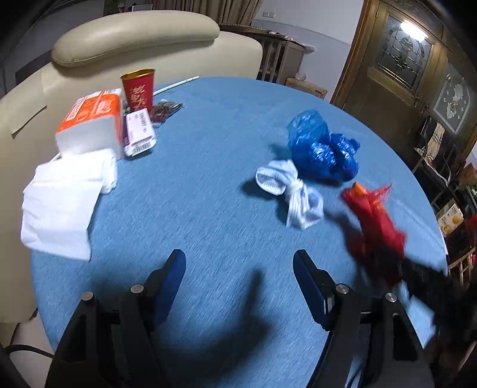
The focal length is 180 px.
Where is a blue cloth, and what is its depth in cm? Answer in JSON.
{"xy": [277, 178], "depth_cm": 19.1}
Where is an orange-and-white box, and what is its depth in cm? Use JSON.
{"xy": [91, 126], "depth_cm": 15.3}
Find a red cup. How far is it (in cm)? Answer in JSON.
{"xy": [138, 82], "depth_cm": 24.1}
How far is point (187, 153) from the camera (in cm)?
23.8
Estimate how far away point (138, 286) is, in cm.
7.2
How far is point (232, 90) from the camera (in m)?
0.43
